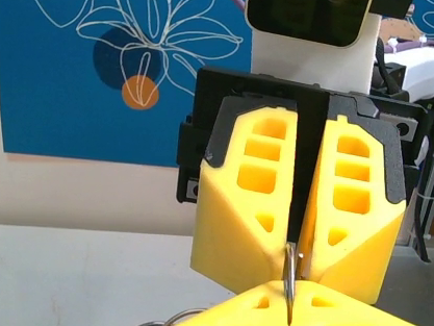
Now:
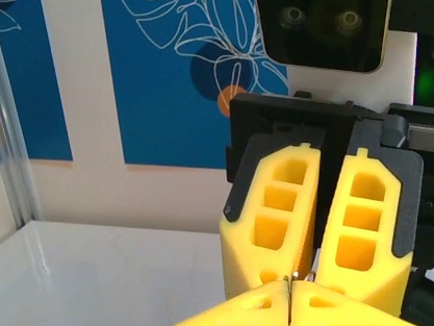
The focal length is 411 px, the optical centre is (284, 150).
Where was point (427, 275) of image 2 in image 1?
hidden
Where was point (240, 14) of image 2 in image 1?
[154, 2]
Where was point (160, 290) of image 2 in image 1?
[46, 291]
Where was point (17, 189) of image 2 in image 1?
out of view
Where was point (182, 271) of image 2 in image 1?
[72, 270]
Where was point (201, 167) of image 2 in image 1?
[97, 159]
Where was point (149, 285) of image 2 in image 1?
[32, 287]
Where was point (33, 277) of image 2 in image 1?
out of view
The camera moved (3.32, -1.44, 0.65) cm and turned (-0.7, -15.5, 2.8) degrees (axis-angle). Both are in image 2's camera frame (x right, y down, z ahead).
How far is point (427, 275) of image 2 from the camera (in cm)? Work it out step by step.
In image 1: hidden, so can't triangulate
Estimated depth ≈ 44.4 cm
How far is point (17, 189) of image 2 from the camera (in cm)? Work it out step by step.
In image 1: out of view, so can't triangulate
Estimated depth ≈ 83.9 cm
